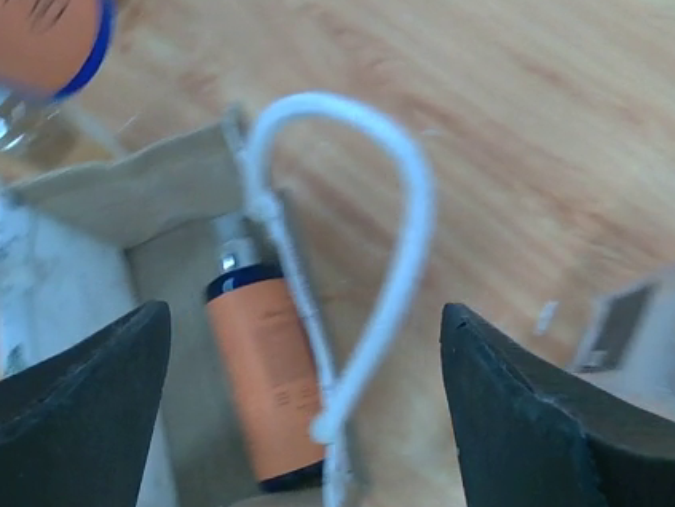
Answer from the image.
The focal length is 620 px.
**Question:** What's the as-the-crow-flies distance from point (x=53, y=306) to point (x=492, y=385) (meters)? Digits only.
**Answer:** 0.304

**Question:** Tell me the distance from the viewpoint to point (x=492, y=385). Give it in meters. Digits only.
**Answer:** 0.101

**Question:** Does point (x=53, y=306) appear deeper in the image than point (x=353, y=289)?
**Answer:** No

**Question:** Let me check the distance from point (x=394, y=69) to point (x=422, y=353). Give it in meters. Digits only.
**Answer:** 0.215

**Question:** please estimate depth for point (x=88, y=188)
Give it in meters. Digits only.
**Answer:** 0.331

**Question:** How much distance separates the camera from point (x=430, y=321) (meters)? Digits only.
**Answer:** 0.433

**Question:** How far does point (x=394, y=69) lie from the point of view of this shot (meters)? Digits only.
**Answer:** 0.474

